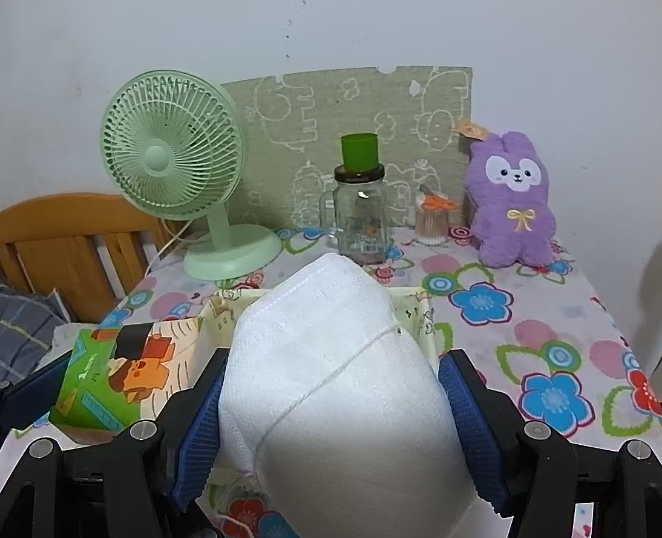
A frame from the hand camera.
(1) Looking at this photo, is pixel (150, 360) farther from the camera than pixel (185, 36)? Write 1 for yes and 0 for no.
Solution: 0
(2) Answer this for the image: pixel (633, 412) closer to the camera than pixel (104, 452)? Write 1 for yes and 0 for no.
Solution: 0
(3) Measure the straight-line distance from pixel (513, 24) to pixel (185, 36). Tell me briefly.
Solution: Close to 0.567 meters.
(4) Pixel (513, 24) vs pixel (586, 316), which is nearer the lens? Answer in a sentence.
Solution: Pixel (586, 316) is the nearer one.
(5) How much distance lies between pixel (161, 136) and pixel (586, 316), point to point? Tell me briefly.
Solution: Estimated: 0.576 meters.
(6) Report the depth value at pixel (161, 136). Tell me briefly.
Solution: Around 0.408 meters.
